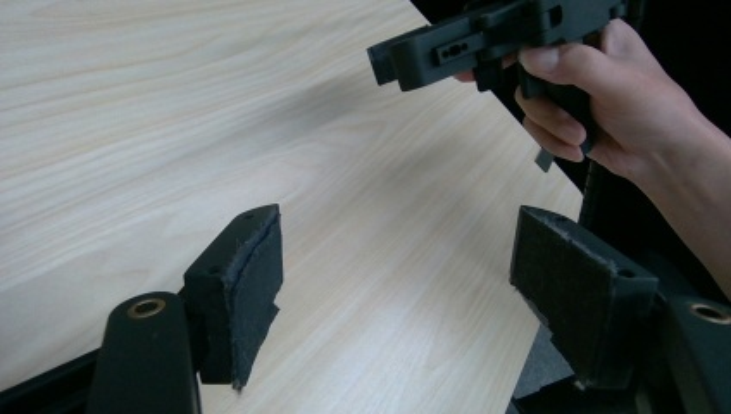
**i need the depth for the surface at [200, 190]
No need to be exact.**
0.24 metres

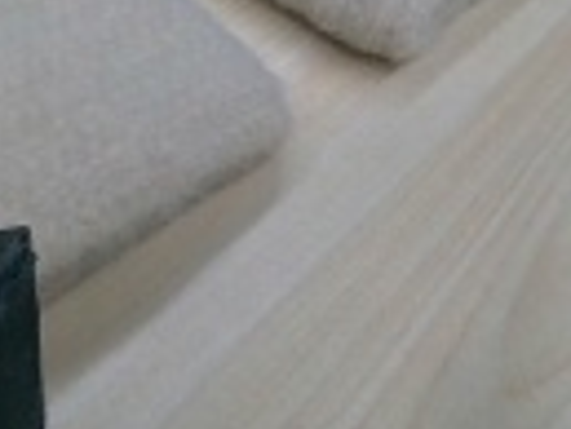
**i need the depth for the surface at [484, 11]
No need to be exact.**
0.21 metres

